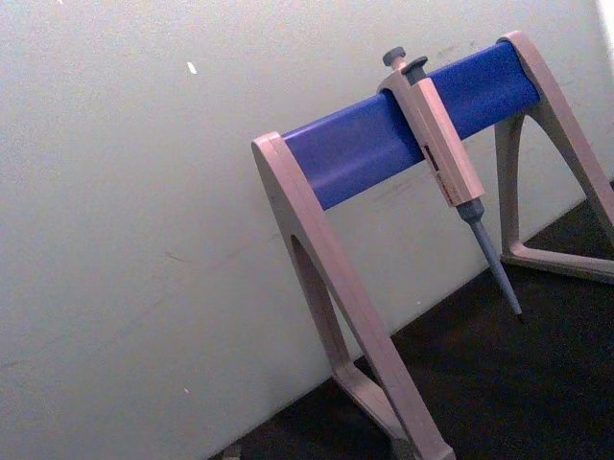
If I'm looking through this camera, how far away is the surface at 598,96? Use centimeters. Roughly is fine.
About 54 cm
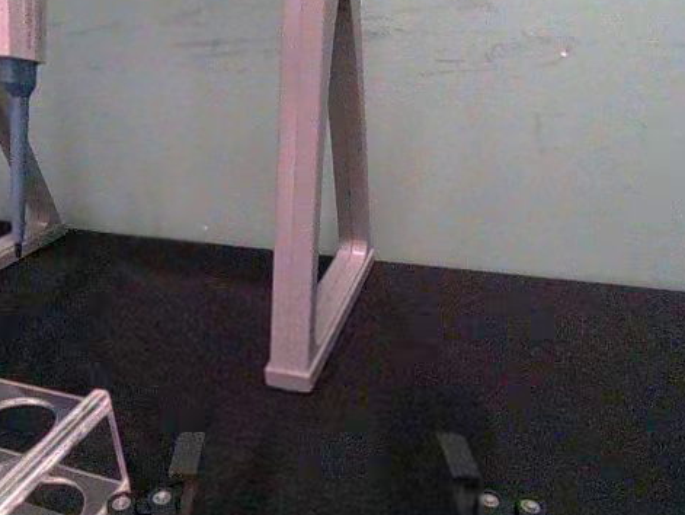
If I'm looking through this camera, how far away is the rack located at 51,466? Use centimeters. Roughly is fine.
About 15 cm
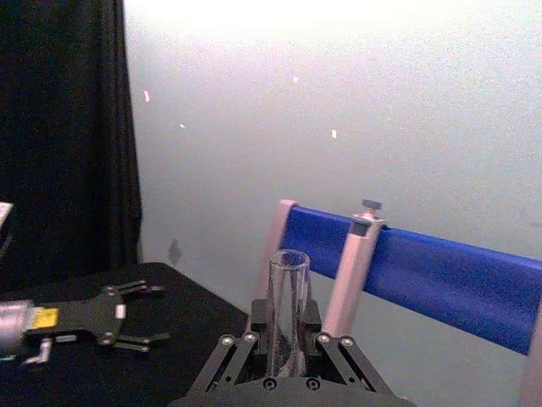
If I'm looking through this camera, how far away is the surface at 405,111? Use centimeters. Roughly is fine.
About 41 cm
